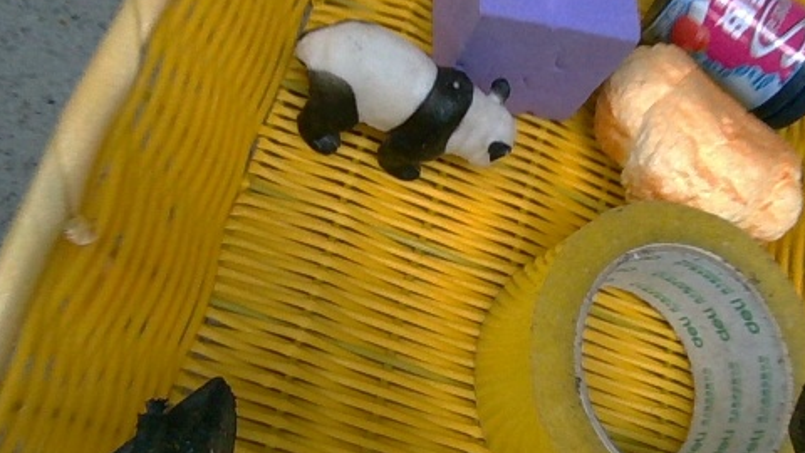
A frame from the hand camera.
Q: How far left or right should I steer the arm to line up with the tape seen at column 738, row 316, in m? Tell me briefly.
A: Maybe 0.093 m right.
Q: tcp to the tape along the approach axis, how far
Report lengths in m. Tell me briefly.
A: Approximately 0.119 m.
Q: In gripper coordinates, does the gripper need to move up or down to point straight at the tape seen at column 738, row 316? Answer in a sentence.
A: Move the gripper down.
